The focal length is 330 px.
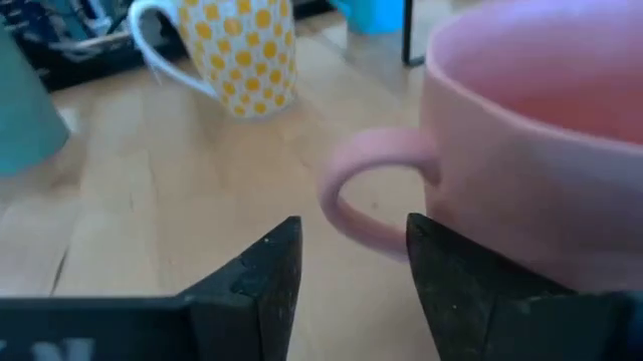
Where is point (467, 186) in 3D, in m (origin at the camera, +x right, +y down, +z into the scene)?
(0.037, 0.001, 0.083)

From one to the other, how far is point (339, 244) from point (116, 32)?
1.340 ft

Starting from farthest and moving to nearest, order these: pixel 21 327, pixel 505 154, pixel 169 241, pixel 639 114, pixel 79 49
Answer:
pixel 79 49, pixel 169 241, pixel 639 114, pixel 505 154, pixel 21 327

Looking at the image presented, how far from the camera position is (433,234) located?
89 mm

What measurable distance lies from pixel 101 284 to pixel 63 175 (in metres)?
0.12

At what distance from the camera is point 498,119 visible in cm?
6.8

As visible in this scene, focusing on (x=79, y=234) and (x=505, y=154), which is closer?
(x=505, y=154)

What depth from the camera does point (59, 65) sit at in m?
0.35

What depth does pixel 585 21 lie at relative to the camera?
0.11 meters

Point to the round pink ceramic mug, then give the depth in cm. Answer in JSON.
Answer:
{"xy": [522, 150], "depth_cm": 6.5}

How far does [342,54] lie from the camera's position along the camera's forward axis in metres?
0.33

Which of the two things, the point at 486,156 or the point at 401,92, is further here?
the point at 401,92

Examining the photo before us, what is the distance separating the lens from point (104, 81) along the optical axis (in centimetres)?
36.8

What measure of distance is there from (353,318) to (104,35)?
43.8 cm

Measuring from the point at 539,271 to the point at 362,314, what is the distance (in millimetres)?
73

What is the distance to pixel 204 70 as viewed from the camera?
0.23m

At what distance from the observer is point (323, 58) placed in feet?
1.08

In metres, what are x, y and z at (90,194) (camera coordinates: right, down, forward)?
(-0.155, 0.009, 0.218)
